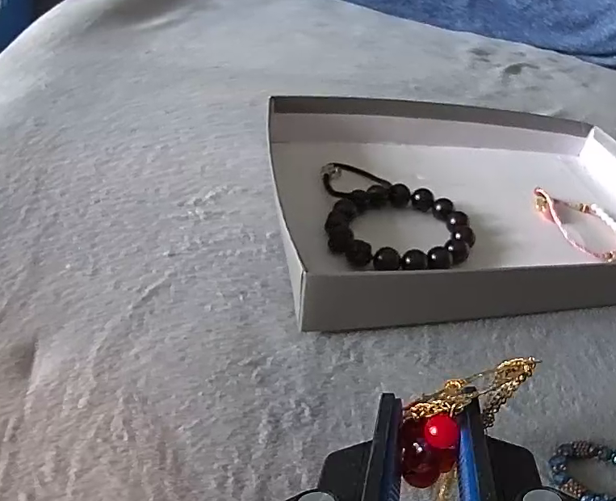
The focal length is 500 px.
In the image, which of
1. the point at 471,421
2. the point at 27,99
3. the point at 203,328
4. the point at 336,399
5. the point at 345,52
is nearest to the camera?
the point at 471,421

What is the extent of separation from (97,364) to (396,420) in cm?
14.9

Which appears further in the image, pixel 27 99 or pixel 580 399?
pixel 27 99

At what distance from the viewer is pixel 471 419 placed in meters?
0.101

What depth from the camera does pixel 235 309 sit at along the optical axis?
0.234 m

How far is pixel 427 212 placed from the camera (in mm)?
308

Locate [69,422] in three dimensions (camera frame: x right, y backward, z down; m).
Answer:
(-0.101, -0.178, 0.065)

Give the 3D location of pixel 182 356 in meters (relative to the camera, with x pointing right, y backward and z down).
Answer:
(-0.056, -0.210, 0.044)

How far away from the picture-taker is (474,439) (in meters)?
0.092

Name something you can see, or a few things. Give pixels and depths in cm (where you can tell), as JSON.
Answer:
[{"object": "pink bracelet", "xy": [584, 230]}, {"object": "grey blanket", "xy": [68, 318], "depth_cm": 21.9}, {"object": "black bead bracelet", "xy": [398, 233]}, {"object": "grey tray", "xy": [512, 289], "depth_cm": 22.6}]

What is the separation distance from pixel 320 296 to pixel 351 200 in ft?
0.324

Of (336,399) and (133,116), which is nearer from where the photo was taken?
(336,399)

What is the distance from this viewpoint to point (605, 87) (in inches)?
26.40

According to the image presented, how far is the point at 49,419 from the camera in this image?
17.8 centimetres

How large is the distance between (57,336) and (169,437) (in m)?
0.078

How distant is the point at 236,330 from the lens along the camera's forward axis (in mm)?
224

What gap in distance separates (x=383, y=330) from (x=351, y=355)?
23mm

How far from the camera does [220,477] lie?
6.63 inches
